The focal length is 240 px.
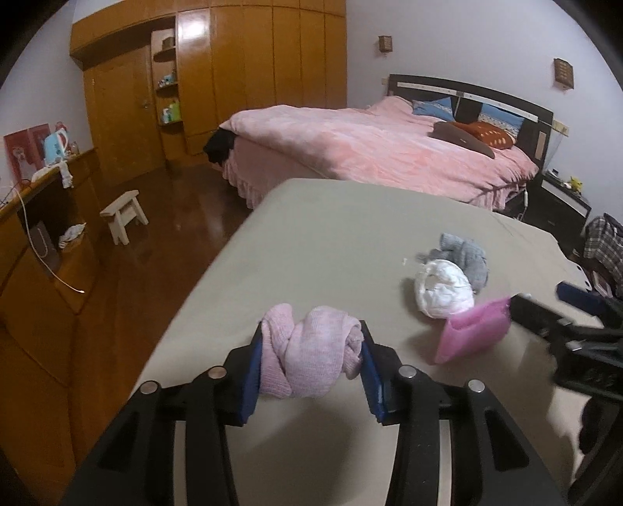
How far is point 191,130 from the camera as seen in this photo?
2145mm

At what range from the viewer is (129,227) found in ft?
4.525

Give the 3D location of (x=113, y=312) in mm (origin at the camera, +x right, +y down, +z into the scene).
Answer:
(-913, 217, 801)

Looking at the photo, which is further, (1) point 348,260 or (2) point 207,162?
(2) point 207,162

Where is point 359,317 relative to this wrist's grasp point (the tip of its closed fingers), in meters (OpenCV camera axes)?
(0.040, 0.009, 0.064)

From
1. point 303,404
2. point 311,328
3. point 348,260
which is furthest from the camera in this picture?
point 348,260

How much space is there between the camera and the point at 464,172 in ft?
2.034

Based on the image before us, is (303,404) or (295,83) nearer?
(303,404)

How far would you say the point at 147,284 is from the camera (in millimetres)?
953

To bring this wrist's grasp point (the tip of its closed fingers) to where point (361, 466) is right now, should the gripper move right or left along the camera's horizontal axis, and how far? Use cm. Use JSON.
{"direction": "right", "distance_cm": 3.1}

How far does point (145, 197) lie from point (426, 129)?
2.364 metres

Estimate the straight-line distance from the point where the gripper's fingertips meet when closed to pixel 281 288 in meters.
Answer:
0.095

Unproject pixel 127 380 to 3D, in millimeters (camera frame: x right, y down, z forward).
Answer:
(-656, 411, 589)

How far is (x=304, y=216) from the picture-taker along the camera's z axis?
0.323 m

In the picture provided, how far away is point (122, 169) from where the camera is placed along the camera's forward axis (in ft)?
7.251

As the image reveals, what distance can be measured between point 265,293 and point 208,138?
9.250 feet

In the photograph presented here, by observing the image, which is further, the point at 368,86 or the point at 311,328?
the point at 368,86

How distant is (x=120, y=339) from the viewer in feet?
2.310

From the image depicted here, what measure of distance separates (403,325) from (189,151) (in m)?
2.915

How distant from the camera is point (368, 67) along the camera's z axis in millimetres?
2270

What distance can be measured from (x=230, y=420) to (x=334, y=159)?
0.574m

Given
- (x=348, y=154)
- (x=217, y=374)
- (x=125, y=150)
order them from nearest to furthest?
(x=217, y=374) < (x=348, y=154) < (x=125, y=150)

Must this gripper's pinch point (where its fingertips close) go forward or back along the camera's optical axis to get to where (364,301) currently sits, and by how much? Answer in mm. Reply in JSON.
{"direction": "forward", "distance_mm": 76}

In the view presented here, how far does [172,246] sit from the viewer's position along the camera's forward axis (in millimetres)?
1178

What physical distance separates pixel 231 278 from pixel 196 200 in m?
1.683

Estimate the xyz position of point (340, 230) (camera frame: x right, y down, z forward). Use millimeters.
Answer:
(37, -43, 294)

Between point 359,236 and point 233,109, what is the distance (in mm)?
2822
